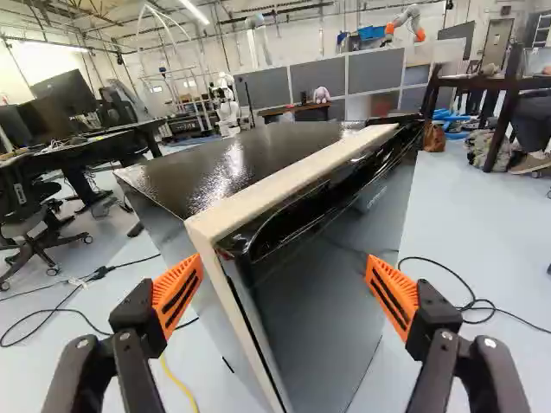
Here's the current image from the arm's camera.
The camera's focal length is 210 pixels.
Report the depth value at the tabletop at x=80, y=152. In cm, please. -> Approx. 113.8 cm
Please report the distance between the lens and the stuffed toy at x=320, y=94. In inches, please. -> Approx. 112.5 in
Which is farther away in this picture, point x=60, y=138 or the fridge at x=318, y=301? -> Point x=60, y=138
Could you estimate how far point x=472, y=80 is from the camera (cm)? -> Approx. 184.3 cm
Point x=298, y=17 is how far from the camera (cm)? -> Approx. 654.6 cm
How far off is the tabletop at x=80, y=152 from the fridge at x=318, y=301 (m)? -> Approx. 1.466 m
